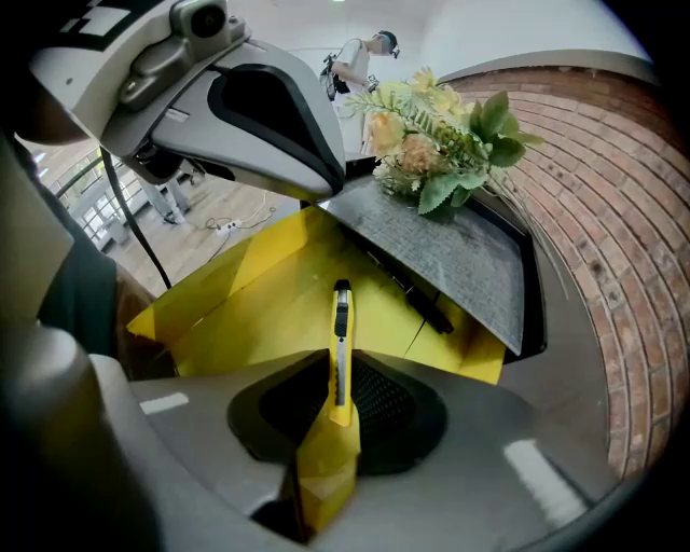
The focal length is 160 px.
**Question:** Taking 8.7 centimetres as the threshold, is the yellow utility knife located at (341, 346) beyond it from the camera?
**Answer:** Yes.

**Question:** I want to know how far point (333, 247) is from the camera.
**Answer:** 17.0 centimetres, roughly.

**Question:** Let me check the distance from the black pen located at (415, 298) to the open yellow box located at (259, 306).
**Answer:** I get 13.4 centimetres.

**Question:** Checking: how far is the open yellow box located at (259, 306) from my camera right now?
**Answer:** I'd say 12.8 centimetres.

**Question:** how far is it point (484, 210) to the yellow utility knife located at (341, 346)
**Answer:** roughly 20.8 centimetres

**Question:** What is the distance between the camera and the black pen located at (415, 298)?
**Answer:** Its depth is about 13.4 centimetres.

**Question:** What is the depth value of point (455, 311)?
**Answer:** I'd say 13.6 centimetres.

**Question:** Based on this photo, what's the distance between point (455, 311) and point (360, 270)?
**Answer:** roughly 10.1 centimetres

